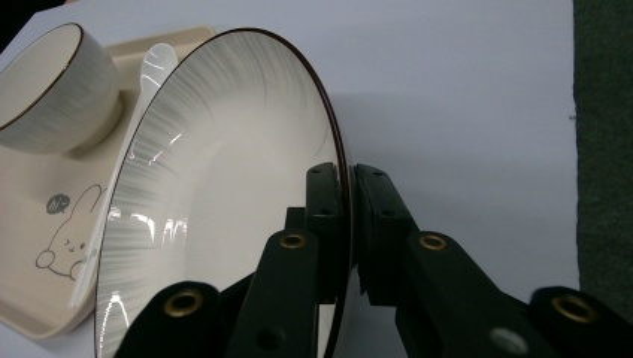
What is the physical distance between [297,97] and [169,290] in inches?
4.46

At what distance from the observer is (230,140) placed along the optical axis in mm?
199

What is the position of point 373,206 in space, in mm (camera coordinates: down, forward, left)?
(7, 81, -15)

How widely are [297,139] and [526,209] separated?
0.108m

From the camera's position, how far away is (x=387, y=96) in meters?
0.192

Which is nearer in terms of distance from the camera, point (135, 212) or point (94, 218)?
point (135, 212)

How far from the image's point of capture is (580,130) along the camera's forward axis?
0.144 m

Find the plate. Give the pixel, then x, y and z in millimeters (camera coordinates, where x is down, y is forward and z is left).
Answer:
(217,185), at (4, 200, 61)

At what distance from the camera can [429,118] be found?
174 millimetres

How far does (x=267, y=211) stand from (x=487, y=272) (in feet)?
0.355

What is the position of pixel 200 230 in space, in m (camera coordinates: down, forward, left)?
(0.031, 0.197, 0.070)

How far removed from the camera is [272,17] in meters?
0.276

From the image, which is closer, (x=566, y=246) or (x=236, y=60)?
(x=566, y=246)

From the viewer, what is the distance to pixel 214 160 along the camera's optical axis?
20.4 centimetres

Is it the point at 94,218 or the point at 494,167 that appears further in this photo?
the point at 94,218

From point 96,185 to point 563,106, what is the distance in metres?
0.317

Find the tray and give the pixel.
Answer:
(29, 217)

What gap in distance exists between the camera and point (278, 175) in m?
0.178

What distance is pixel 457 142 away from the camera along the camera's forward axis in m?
0.162
